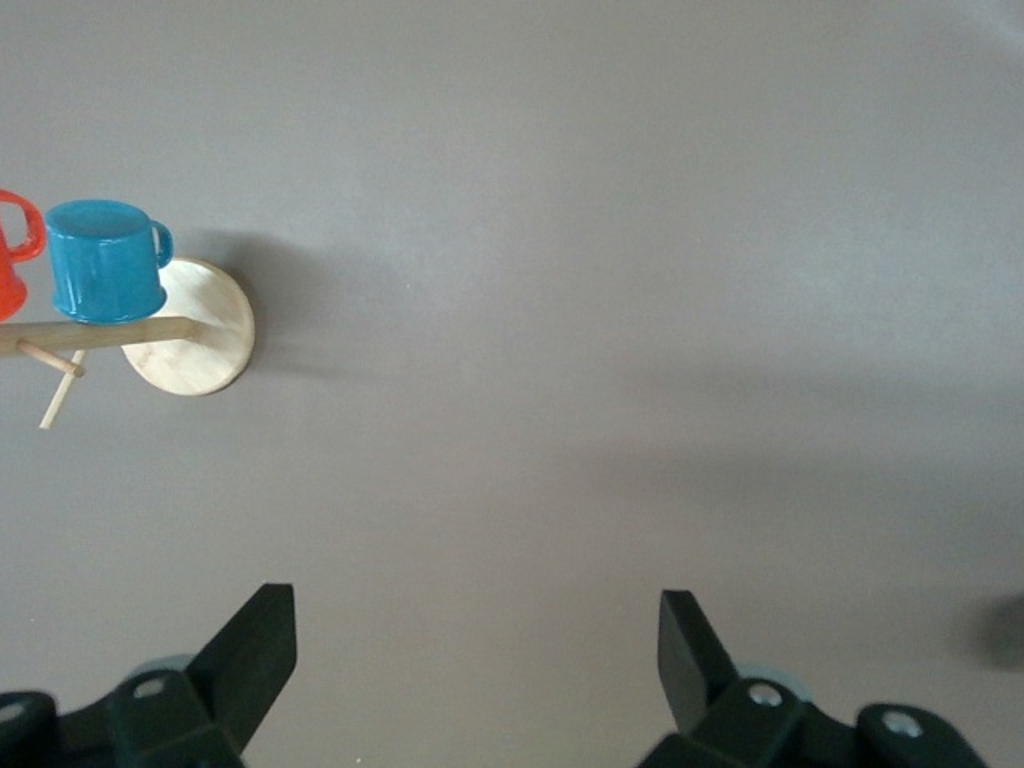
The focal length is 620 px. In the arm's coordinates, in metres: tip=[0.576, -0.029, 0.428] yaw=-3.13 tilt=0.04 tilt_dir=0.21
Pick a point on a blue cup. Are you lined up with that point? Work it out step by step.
Blue cup: at (112, 252)
Going straight down, the gripper lands at: (524, 413)
Offset right in the image ≈ -0.282 m
Offset up in the image ≈ 0.138 m
Image right, in the arm's axes = (cos(yaw), sin(yaw)) = (cos(-3.13), sin(-3.13)) = (-1.000, -0.012)
Image up, in the arm's axes = (-sin(yaw), cos(yaw)) = (0.012, -1.000)
Move = offset right × image right + offset up × image up = -0.282 × (-1.000, -0.012) + 0.138 × (0.012, -1.000) = (0.284, -0.135) m
Goal = tip + move = (0.576, -0.029) + (0.284, -0.135) = (0.860, -0.164) m
Distance to move = √(0.284² + (-0.135)²) = 0.314 m
Lined up (within 0.02 m)? 0.314 ≥ 0.02, so no
